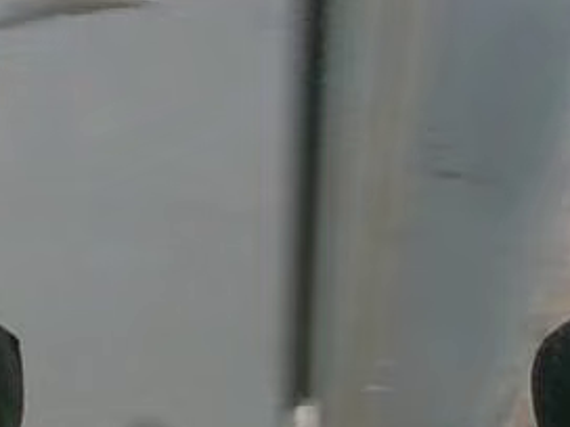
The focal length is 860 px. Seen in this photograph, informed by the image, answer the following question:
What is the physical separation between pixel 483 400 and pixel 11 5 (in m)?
0.10

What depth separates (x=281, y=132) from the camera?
131 mm

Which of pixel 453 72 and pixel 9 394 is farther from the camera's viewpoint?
pixel 453 72

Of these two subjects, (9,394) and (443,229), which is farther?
(443,229)

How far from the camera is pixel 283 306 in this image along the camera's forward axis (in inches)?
5.94

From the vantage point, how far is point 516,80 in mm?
121

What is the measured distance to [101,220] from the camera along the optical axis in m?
0.15

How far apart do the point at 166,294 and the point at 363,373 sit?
0.126ft

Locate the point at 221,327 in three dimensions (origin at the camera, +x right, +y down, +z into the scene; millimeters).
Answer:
(-12, 21, 156)

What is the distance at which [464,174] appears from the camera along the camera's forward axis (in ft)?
0.42

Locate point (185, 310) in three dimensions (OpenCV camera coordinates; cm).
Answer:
(-1.8, 1.8, 15.4)

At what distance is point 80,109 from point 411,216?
0.177 ft

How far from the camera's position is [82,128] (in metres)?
0.14

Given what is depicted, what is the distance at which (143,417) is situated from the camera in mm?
173

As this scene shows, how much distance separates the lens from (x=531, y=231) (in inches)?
5.18

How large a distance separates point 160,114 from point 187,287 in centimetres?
3.4

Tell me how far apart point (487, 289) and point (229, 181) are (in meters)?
0.04

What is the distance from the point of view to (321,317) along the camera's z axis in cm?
15.0

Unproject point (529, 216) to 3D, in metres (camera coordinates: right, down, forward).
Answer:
(0.036, 0.001, 0.130)

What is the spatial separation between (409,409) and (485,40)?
0.07 m

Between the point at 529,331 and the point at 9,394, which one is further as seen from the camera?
the point at 529,331
